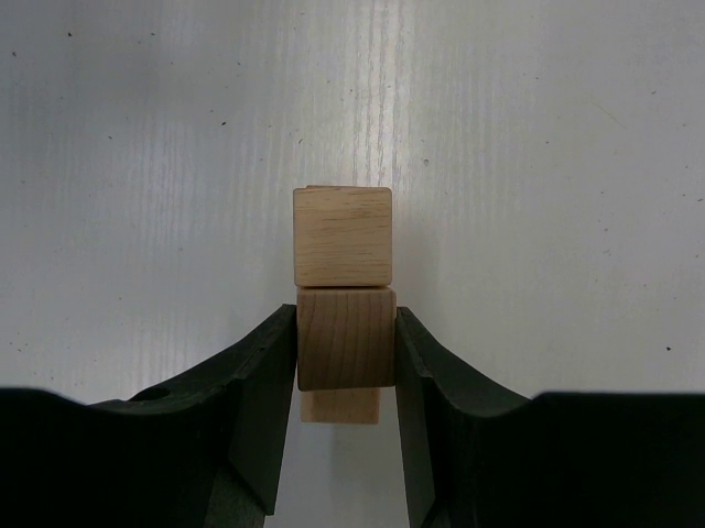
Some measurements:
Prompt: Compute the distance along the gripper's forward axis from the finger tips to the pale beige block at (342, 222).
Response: 10 millimeters

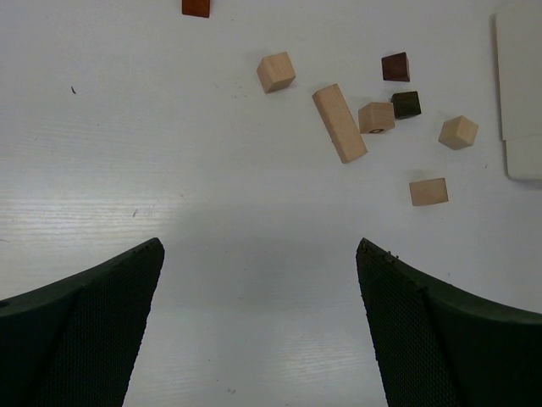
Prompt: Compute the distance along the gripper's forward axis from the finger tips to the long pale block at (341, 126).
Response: 236 millimeters

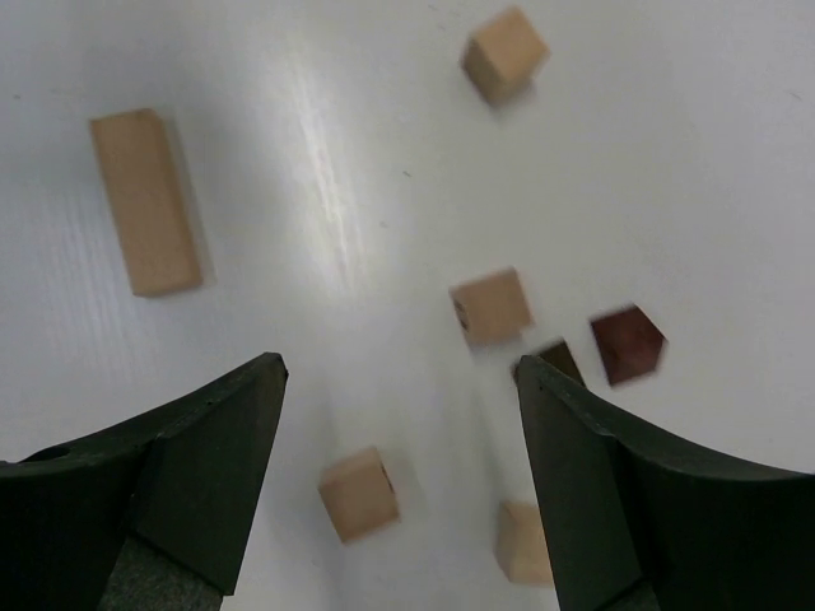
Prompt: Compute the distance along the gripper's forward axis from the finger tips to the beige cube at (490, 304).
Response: 74 millimeters

